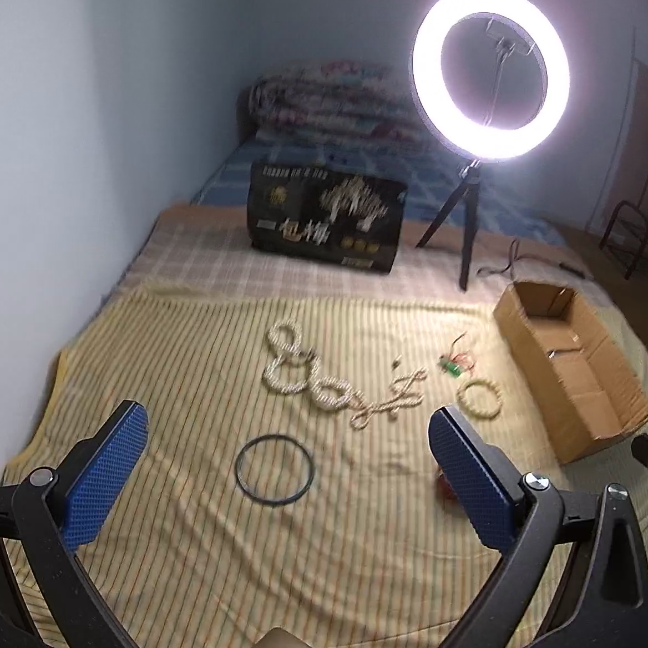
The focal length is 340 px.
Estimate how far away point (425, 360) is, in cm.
38.9
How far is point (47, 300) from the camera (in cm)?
33.6
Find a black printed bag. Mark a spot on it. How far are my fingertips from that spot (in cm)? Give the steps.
Where the fingertips would meet: pixel (284, 398), depth ≈ 13.1 cm
Black printed bag: pixel (323, 223), depth ≈ 50.0 cm
Ahead = object depth - fingertip depth = 50.0 - 13.1 = 36.9 cm
Right of the fingertips ≈ 5.8 cm
Down from the fingertips ≈ -16.3 cm
Distance = √(ahead² + right² + down²) = √(36.9² + 5.8² + (-16.3)²) = 40.8 cm
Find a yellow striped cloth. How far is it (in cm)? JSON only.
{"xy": [184, 520], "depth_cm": 24.6}
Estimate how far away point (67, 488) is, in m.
0.061
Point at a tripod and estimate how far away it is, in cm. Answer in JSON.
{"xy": [489, 76], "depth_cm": 32.9}
